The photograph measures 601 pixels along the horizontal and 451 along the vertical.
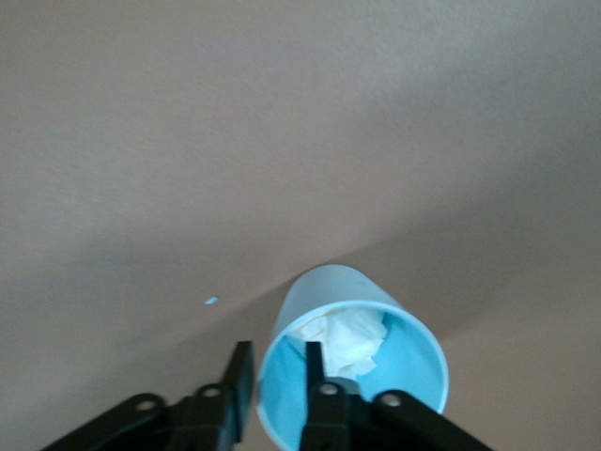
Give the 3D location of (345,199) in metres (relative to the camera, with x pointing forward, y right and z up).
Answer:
(0.209, 0.024, 0.016)

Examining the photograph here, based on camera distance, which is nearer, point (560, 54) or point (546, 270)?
point (560, 54)

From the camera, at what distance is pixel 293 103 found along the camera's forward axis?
19.8 cm

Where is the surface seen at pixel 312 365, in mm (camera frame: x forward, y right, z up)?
(136, 4, -52)

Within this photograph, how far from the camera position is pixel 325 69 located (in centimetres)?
19.5

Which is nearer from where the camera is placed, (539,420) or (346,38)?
(346,38)

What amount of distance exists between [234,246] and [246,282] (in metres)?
0.02

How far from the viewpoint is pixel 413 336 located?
0.567 feet

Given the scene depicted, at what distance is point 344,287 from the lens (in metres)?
0.17

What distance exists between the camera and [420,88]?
0.20 metres

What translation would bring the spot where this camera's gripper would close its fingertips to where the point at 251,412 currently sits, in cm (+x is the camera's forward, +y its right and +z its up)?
(7.5, -2.3, -6.3)

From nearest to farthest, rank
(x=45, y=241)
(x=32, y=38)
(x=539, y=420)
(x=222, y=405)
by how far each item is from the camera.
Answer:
(x=222, y=405) → (x=32, y=38) → (x=45, y=241) → (x=539, y=420)

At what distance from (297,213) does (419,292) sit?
0.09 meters

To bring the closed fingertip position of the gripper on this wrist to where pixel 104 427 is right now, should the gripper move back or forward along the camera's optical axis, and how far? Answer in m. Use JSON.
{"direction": "back", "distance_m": 0.065}

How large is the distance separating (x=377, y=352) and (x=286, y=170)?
0.372 ft

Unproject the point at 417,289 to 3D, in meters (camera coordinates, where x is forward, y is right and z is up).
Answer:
(0.221, 0.070, -0.038)

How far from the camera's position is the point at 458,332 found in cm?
22.8

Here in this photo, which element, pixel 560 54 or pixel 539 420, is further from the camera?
pixel 539 420

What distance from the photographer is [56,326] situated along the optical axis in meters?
0.22

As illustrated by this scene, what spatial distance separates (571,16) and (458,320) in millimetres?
179

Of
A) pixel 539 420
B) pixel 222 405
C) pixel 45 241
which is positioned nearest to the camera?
pixel 222 405

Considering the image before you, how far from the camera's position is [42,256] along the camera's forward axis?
213 mm

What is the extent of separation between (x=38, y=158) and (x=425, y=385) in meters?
0.23

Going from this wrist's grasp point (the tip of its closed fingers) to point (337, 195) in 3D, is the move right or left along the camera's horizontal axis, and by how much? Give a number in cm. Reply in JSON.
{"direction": "right", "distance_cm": 3.1}

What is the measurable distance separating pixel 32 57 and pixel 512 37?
0.26 meters

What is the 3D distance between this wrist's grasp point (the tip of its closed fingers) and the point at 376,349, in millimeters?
64

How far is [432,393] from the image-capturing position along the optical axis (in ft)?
0.49
